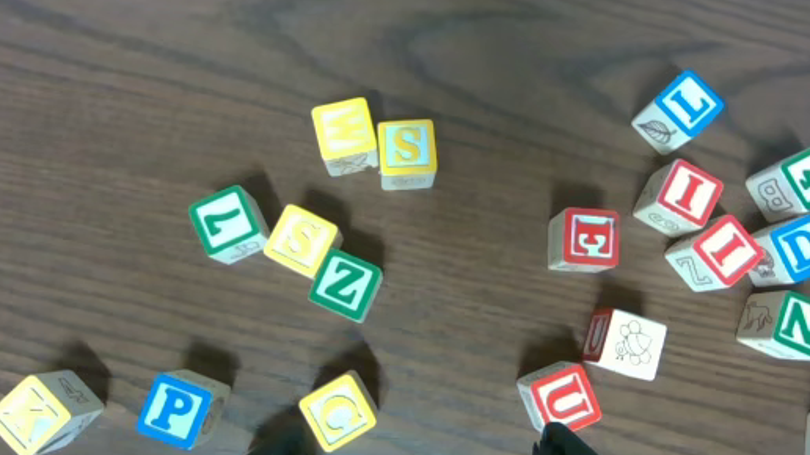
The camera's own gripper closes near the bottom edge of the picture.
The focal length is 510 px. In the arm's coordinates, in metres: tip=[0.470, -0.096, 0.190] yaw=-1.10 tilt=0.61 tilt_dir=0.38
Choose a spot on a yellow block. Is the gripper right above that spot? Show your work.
Yellow block: at (339, 407)
Where the gripper would land: (393, 384)
Error right in the picture ≈ -0.027 m
Error up in the picture ≈ -0.010 m
Picture right, in the arm's axes = (cos(yaw), sin(yaw)) = (cos(-1.10), sin(-1.10)) = (0.454, -0.891)
Picture up, in the arm's axes = (-sin(yaw), cos(yaw)) = (0.891, 0.454)
Move = error right · picture right + error up · picture up = -0.027 · (0.454, -0.891) + (-0.010) · (0.891, 0.454) = (-0.021, 0.020) m
Target = tip + move = (0.470, -0.096) + (-0.021, 0.020) = (0.449, -0.076) m
Distance to move = √((-0.021)² + 0.020²) = 0.029 m
Lined up (within 0.02 m)? 0.029 ≥ 0.02, so no
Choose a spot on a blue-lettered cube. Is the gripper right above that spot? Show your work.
Blue-lettered cube: at (186, 399)
Where the gripper would land: (393, 384)
Error right in the picture ≈ -0.104 m
Error up in the picture ≈ -0.006 m
Picture right, in the arm's axes = (cos(yaw), sin(yaw)) = (cos(-1.10), sin(-1.10)) = (0.454, -0.891)
Picture up, in the arm's axes = (-sin(yaw), cos(yaw)) = (0.891, 0.454)
Move = error right · picture right + error up · picture up = -0.104 · (0.454, -0.891) + (-0.006) · (0.891, 0.454) = (-0.053, 0.090) m
Target = tip + move = (0.470, -0.096) + (-0.053, 0.090) = (0.417, -0.006) m
Distance to move = √((-0.053)² + 0.090²) = 0.104 m
Lined up (within 0.02 m)? 0.104 ≥ 0.02, so no
